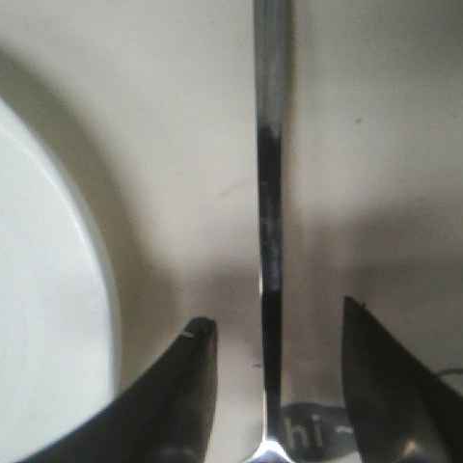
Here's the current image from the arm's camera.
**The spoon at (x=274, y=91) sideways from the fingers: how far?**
0.3 centimeters left

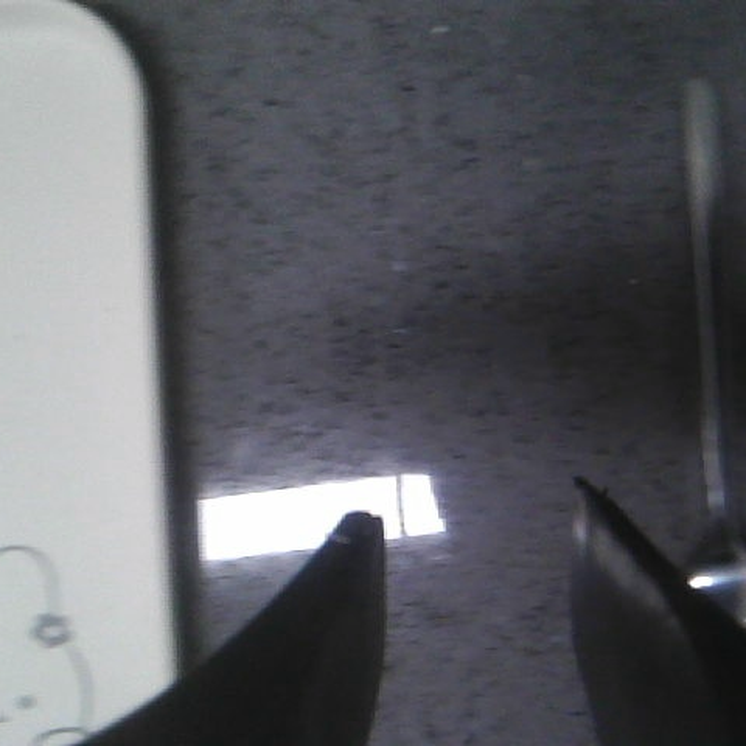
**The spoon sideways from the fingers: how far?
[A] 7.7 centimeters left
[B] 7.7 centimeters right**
B

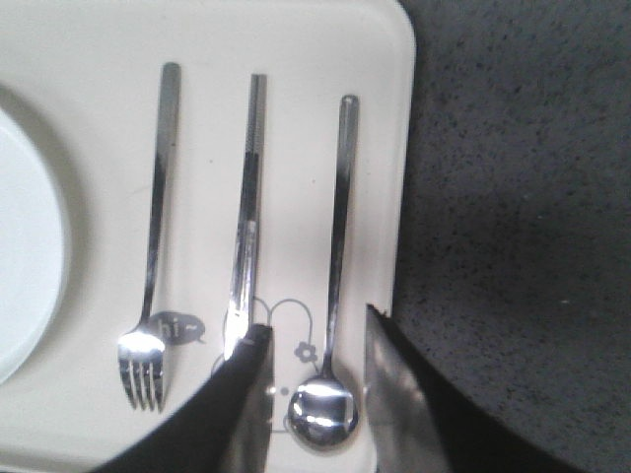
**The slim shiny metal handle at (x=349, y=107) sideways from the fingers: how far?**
1.5 centimeters right

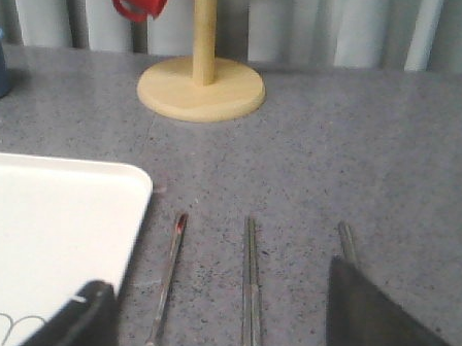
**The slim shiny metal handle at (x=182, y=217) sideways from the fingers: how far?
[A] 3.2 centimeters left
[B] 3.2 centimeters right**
A

